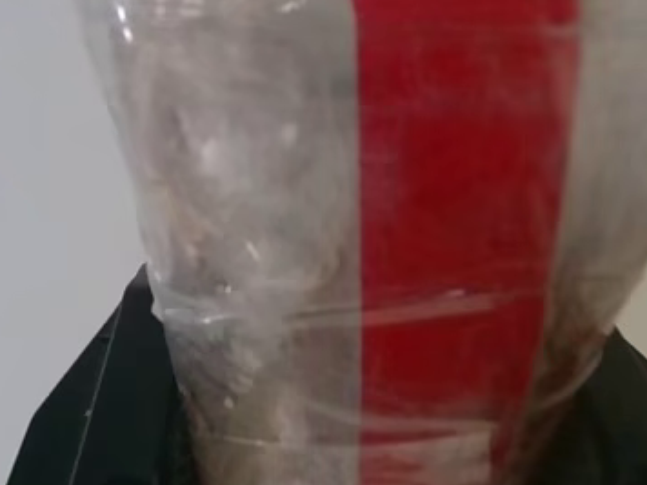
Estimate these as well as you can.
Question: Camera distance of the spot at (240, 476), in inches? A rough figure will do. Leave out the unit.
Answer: 3

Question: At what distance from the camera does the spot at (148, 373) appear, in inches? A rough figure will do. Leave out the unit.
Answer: 3

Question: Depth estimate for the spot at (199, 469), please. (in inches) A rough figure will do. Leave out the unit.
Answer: 3

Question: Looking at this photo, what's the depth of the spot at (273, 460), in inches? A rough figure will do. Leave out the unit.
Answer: 3

